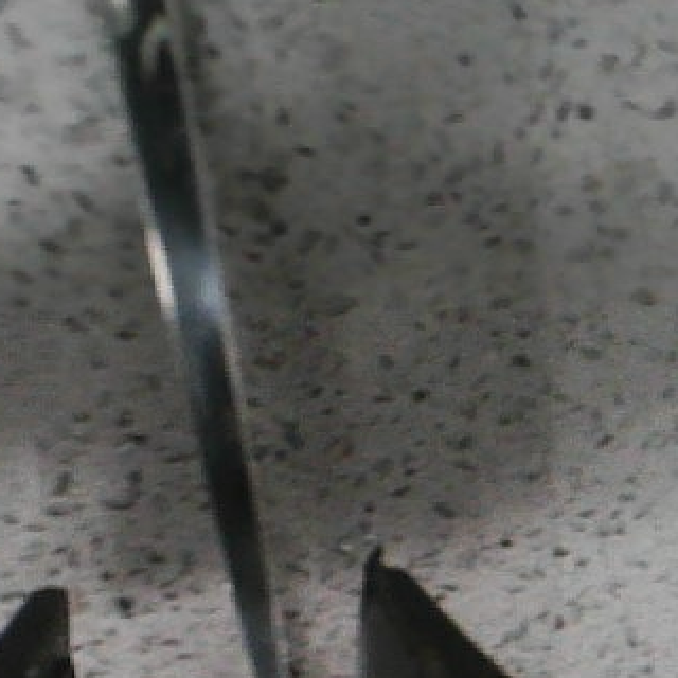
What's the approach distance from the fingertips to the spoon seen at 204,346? 0.030 m.
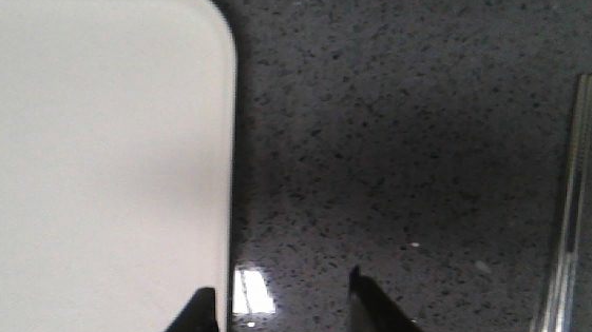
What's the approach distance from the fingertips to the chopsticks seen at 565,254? 0.102 m.
